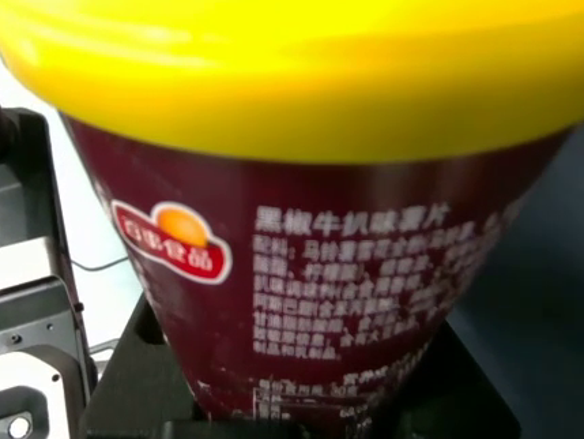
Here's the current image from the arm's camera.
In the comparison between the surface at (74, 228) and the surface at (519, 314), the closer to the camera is the surface at (519, 314).
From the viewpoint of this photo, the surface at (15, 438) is 0.36 m away.
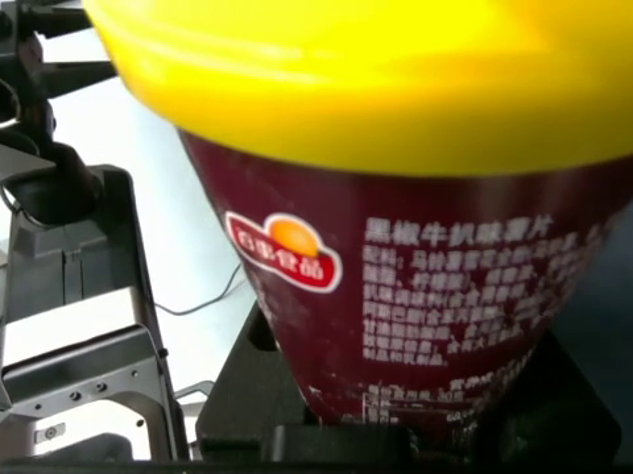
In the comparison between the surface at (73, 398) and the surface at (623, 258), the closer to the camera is the surface at (623, 258).
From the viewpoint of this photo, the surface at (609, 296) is 0.29 m away.
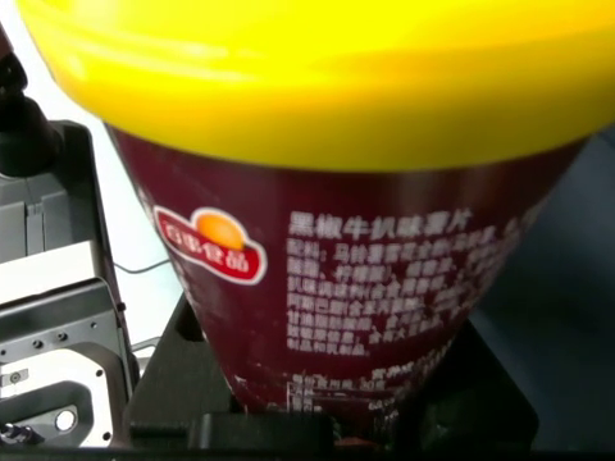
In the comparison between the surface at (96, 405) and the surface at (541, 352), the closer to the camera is the surface at (541, 352).
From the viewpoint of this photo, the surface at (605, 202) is 0.32 m away.
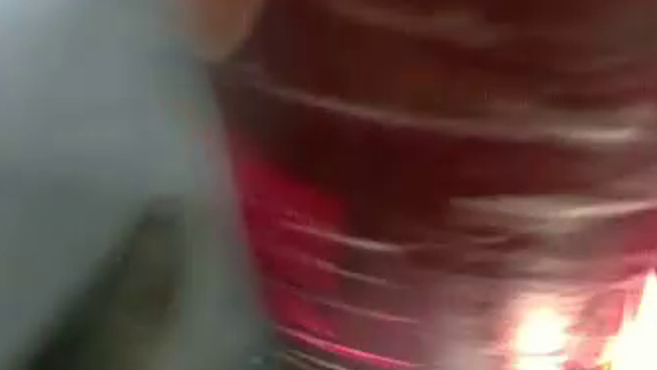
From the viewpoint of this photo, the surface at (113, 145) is 0.23 m away.
